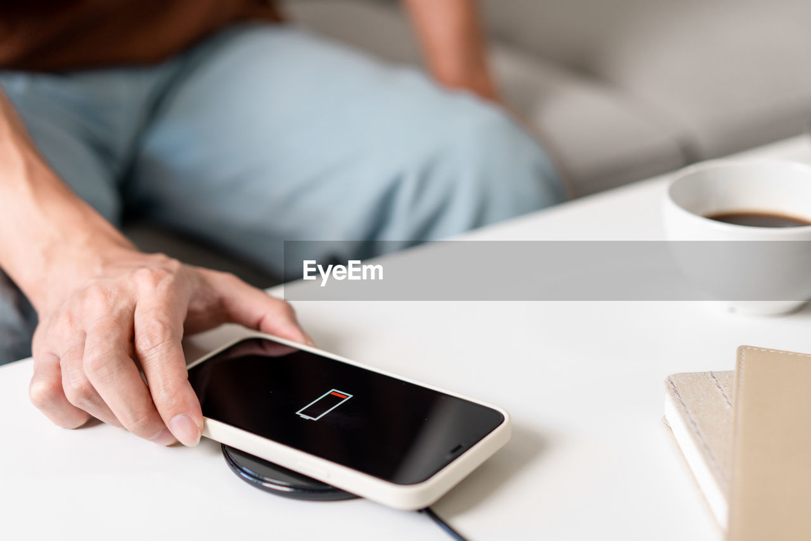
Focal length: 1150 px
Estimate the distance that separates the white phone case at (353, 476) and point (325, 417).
4.7 cm

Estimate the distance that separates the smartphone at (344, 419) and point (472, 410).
5.7 cm

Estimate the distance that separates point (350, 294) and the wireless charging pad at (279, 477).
18.4 cm

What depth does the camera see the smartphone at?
51.5 cm

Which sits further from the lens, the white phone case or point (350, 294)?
point (350, 294)

